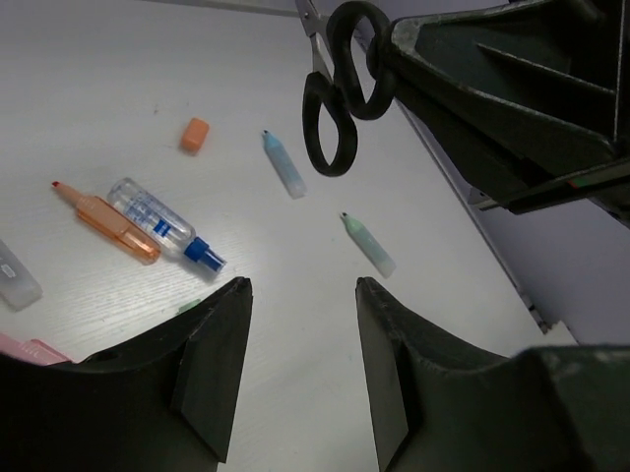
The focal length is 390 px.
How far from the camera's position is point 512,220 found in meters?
0.68

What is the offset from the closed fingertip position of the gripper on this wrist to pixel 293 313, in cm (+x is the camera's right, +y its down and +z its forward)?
(-2.1, 6.4, 28.1)

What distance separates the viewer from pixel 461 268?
23.90 inches

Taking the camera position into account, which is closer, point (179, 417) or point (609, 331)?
point (179, 417)

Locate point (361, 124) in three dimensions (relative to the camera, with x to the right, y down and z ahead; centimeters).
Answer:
(7.4, -19.7, 64.8)

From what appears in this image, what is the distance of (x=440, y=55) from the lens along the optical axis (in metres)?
0.11

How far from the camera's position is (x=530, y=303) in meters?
0.67

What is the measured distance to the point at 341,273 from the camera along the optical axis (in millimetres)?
487

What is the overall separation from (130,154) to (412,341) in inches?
16.57

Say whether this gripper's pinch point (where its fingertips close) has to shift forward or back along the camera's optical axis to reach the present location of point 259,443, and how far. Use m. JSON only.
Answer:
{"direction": "forward", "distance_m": 0.204}

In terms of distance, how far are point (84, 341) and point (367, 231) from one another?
349 millimetres

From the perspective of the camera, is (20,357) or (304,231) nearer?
(20,357)

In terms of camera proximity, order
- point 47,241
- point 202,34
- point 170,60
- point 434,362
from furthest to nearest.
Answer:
point 202,34
point 170,60
point 47,241
point 434,362

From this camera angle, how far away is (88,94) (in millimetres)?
425

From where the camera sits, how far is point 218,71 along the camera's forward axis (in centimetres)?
53.9

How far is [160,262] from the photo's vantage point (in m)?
0.38

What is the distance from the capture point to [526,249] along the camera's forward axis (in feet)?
2.23

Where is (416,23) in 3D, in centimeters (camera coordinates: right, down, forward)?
(2.9, -6.5, 11.3)

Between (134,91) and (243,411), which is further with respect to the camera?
(134,91)

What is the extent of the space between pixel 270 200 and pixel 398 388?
426mm

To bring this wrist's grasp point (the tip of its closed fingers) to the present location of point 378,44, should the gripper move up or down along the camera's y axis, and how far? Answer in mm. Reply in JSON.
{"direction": "up", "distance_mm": 76}

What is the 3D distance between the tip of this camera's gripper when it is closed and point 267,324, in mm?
273

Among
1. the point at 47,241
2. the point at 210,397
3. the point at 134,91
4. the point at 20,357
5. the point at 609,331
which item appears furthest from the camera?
the point at 609,331

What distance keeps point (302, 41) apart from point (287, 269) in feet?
1.44

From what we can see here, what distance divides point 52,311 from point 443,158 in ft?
2.13

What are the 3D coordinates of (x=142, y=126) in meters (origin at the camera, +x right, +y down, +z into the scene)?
(-0.202, -0.133, 0.441)

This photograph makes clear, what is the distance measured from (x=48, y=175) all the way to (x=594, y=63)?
16.77 inches
